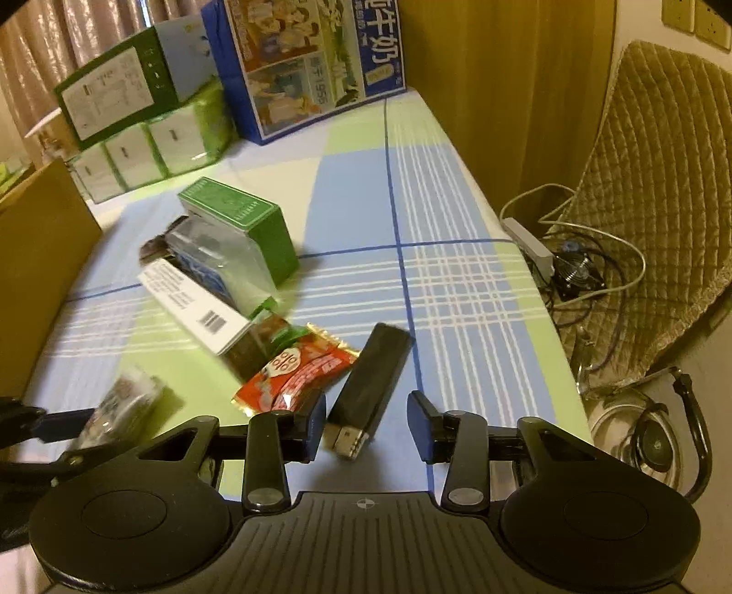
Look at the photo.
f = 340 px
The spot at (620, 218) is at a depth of 20.1 inches.
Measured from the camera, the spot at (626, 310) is 20.6 inches away.
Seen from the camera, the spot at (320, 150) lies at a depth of 14.9 inches.
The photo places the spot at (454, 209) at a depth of 11.0 inches.
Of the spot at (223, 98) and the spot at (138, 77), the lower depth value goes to the spot at (138, 77).
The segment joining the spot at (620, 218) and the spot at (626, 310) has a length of 7.1 inches.
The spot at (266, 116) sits 15.3 inches from the camera.
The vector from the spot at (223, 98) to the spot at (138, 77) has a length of 5.5 inches.
